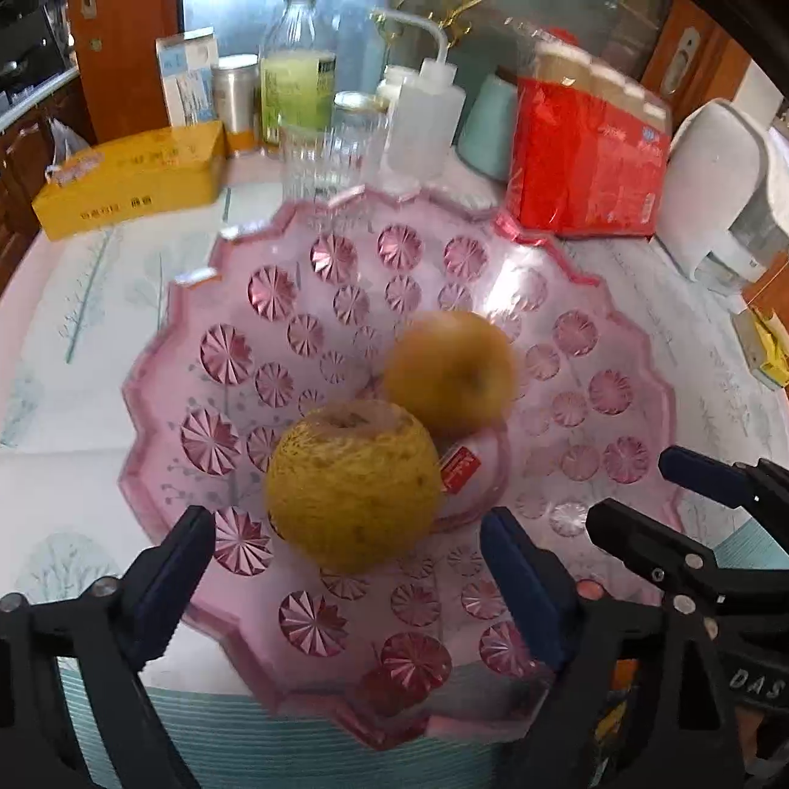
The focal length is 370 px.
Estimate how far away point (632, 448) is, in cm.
16.4
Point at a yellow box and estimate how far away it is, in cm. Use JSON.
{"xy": [158, 171], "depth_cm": 23.4}
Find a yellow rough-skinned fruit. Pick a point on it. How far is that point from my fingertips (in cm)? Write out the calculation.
Where the fingertips would meet: pixel (342, 509), depth ≈ 13.1 cm
Yellow rough-skinned fruit: pixel (353, 475), depth ≈ 12.2 cm
Ahead = object depth − fingertip depth = 12.2 − 13.1 = -0.9 cm
Right of the fingertips ≈ 0.4 cm
Down from the fingertips ≈ -1.4 cm
Distance = √(ahead² + right² + down²) = √((-0.9)² + 0.4² + (-1.4)²) = 1.7 cm
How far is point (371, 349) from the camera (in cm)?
21.8
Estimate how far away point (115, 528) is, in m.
0.168
